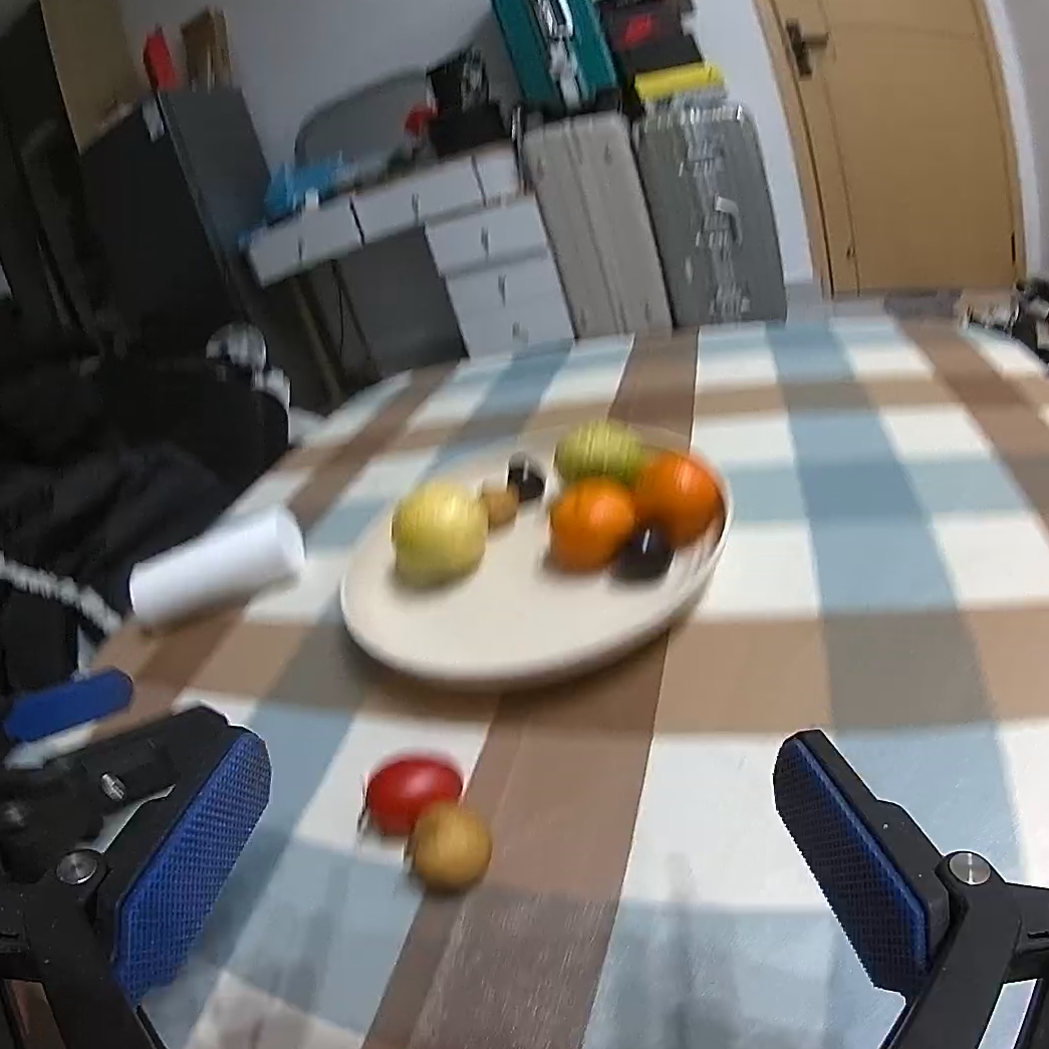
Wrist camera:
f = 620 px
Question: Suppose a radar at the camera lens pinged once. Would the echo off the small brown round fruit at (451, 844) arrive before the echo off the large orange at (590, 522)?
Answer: yes

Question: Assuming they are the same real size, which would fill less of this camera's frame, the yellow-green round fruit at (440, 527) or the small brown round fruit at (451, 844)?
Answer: the yellow-green round fruit

